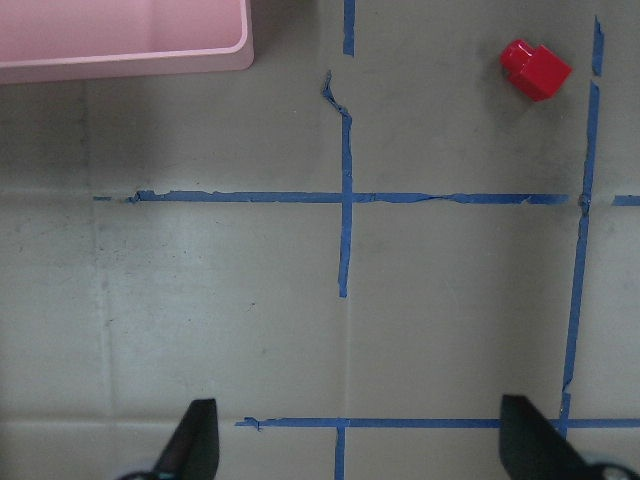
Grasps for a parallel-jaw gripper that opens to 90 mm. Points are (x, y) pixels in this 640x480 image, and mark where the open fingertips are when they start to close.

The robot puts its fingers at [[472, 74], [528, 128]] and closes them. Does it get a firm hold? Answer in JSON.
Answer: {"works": false, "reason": "misses"}

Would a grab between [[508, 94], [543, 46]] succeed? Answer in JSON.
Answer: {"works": true}

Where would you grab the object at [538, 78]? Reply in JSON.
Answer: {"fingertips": [[492, 92], [572, 54]]}

